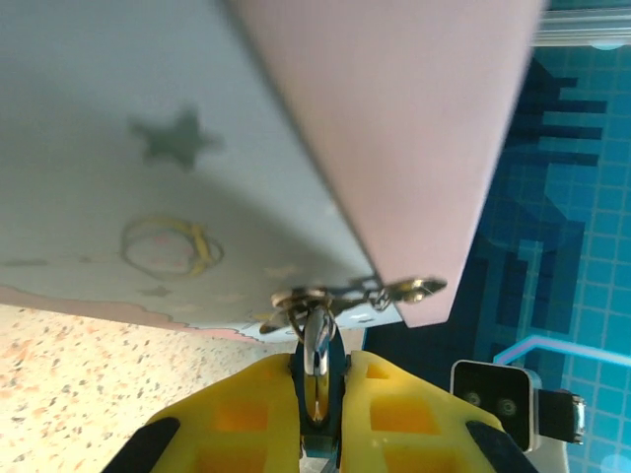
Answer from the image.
what is the distance from camera to pixel (x=542, y=297) minus the distance to pixel (x=390, y=391)
[a] 521 mm [b] 366 mm
-> [a] 521 mm
what depth is pixel (x=282, y=378) at
[a] 30 mm [b] 77 mm [c] 48 mm [d] 125 mm
-> [b] 77 mm
Find the distance between pixel (x=298, y=391) and the camera.
[a] 109 mm [b] 73 mm [c] 163 mm [d] 49 mm
-> [b] 73 mm
Which one is closer to the lens, pixel (x=172, y=343) or pixel (x=275, y=417), in this image?
[a] pixel (x=172, y=343) [b] pixel (x=275, y=417)
-> [b] pixel (x=275, y=417)
